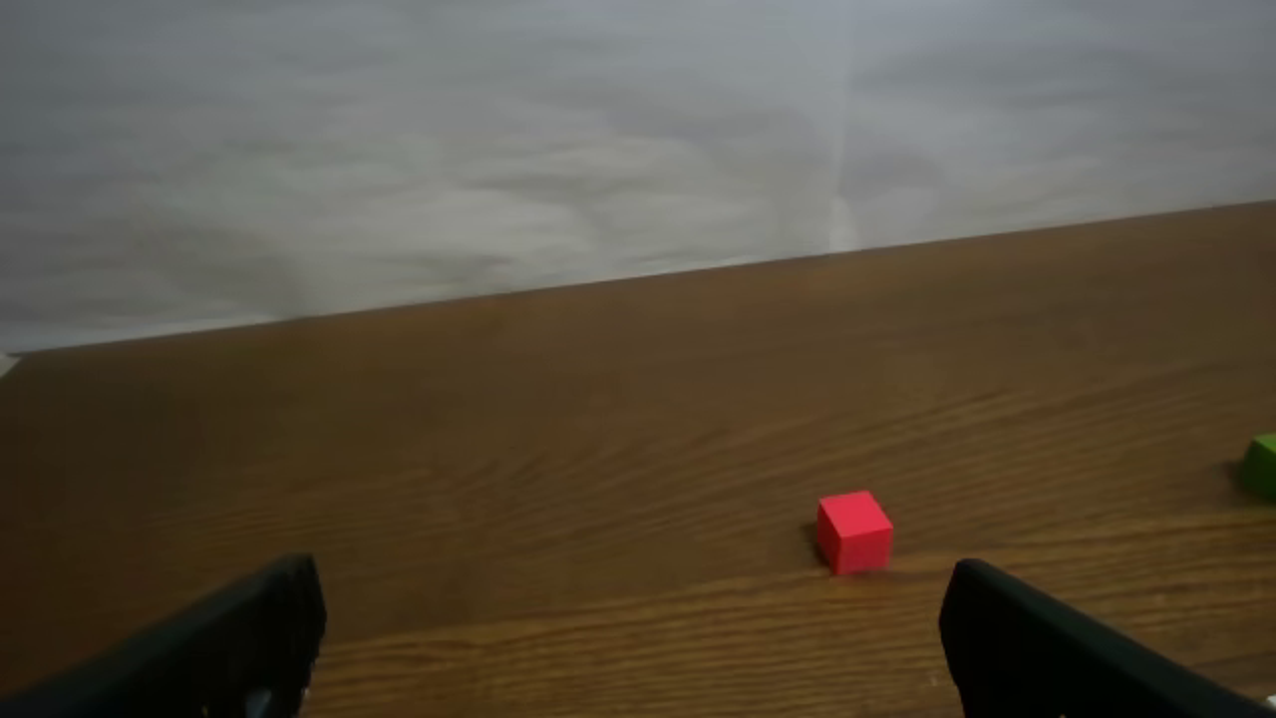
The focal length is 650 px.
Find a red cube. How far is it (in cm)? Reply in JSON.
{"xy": [856, 533], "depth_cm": 30.1}
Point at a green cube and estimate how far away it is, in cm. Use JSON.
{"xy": [1261, 463], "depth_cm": 32.8}
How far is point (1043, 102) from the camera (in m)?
0.602
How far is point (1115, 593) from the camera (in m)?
0.284
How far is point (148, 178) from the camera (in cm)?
56.1
